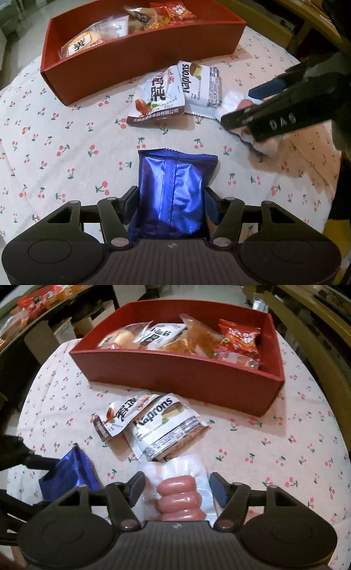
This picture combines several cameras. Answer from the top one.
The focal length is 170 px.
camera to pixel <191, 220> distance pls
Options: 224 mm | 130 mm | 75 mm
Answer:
130 mm
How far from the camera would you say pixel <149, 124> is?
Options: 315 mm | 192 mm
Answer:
192 mm
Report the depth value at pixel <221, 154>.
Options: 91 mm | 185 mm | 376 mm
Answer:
185 mm
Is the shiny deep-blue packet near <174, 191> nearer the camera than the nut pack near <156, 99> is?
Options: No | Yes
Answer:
Yes
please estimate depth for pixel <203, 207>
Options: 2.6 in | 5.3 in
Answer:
5.3 in
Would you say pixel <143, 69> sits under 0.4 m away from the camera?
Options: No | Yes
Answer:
Yes
